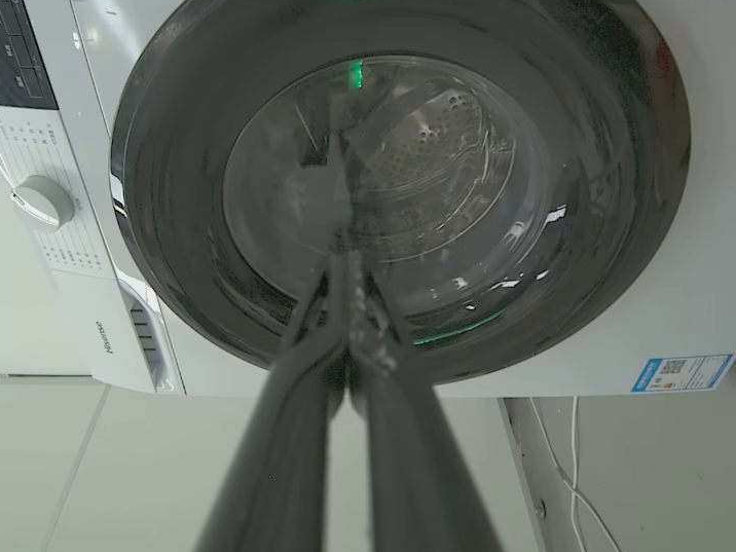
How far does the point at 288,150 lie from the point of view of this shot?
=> The estimated depth of the point at 288,150 from the camera is 0.460 metres.
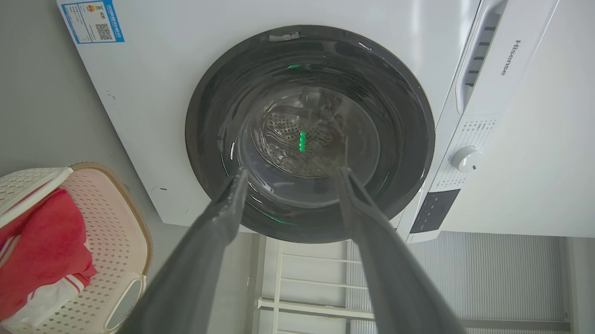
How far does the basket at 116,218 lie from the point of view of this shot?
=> The estimated depth of the basket at 116,218 from the camera is 0.460 metres.
